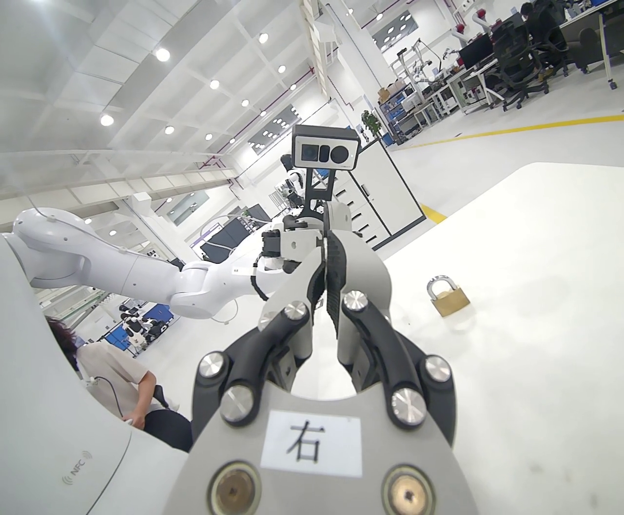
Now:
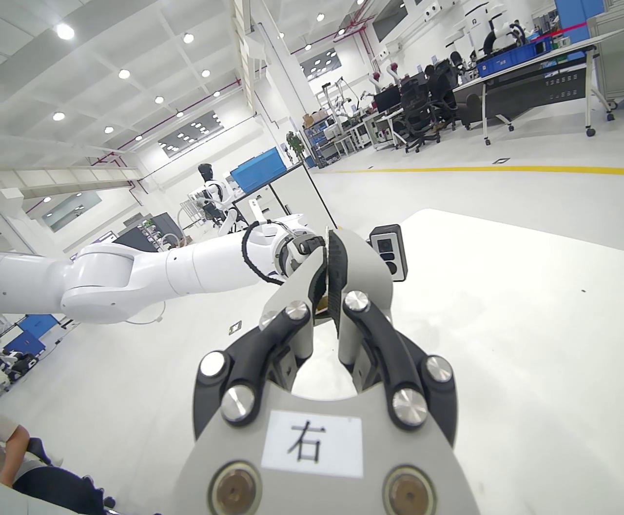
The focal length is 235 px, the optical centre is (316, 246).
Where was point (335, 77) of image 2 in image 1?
[411, 41]
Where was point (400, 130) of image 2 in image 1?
[496, 85]
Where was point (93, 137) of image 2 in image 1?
[197, 145]
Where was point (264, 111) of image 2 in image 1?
[338, 95]
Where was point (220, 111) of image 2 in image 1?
[297, 104]
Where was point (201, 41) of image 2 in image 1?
[275, 38]
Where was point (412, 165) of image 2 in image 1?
[512, 125]
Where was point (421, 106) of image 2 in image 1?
[521, 52]
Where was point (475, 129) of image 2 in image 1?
[595, 72]
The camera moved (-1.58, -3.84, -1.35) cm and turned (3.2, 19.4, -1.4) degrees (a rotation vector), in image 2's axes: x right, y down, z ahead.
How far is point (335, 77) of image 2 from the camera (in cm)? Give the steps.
Same point in image 1: (411, 41)
Lens distortion: too large to triangulate
Depth ≈ 642.8 cm
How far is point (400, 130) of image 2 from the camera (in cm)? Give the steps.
Same point in image 1: (496, 85)
Lens distortion: too large to triangulate
Depth ≈ 442.7 cm
